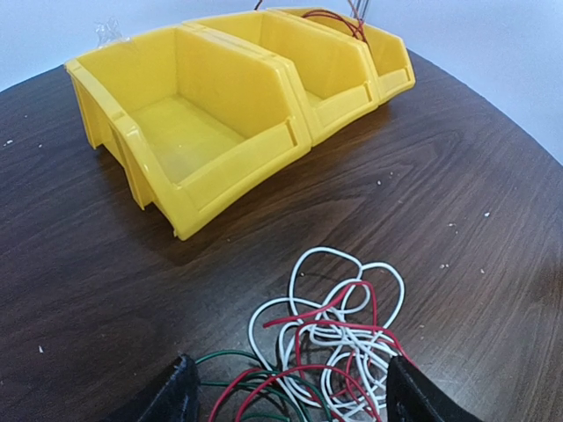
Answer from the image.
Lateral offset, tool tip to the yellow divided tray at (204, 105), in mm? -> 83 mm to the left
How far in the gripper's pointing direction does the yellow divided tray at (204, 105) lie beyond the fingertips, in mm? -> Approx. 217 mm
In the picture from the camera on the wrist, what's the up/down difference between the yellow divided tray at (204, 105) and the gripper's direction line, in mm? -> 79 mm up
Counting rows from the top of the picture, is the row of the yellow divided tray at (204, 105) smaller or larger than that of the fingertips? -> Smaller
